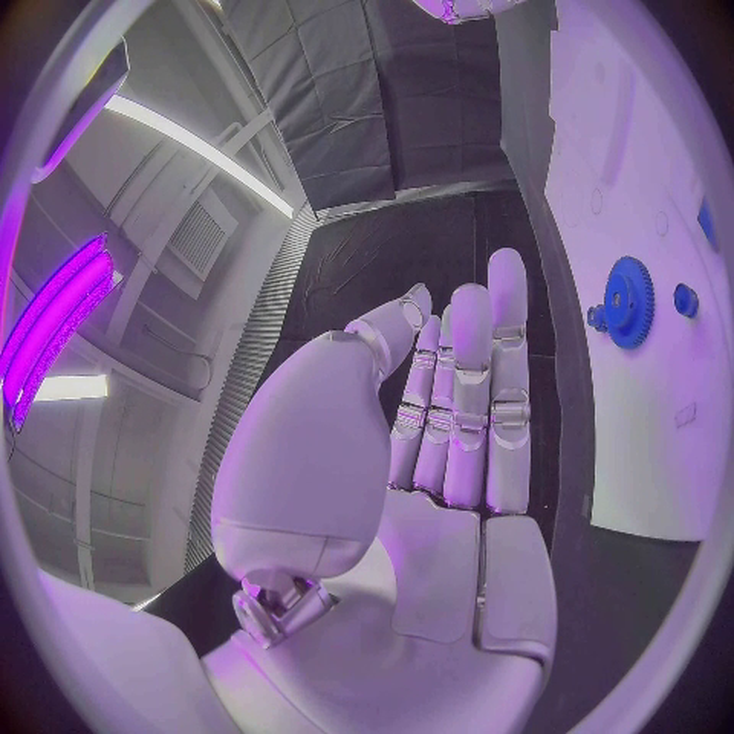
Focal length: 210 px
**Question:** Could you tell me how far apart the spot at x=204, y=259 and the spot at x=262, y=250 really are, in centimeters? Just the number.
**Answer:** 55.7

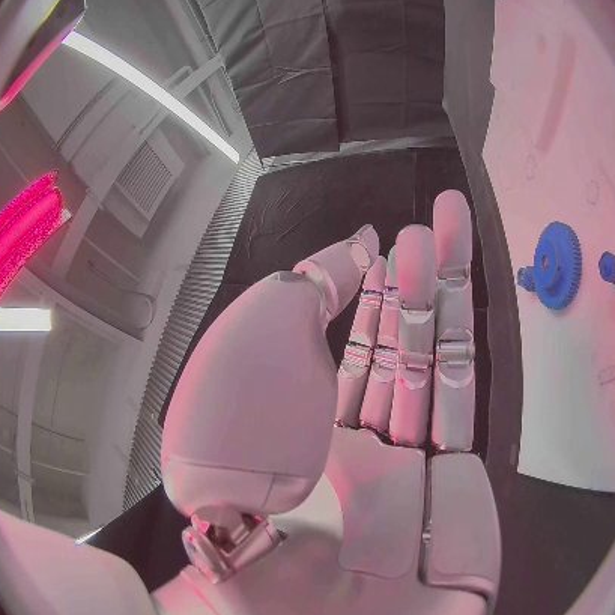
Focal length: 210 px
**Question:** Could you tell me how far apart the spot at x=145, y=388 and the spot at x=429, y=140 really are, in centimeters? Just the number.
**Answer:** 227.8

